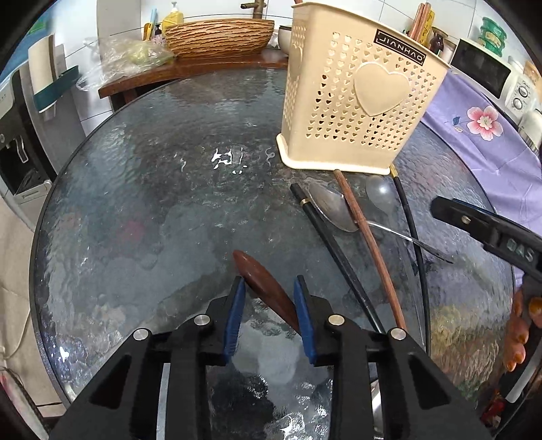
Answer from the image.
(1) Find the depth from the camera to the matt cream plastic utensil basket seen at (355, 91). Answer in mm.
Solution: roughly 126mm
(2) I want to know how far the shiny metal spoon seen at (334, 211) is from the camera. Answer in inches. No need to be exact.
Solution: roughly 7in
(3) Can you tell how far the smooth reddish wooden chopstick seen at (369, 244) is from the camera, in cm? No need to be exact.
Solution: roughly 15cm
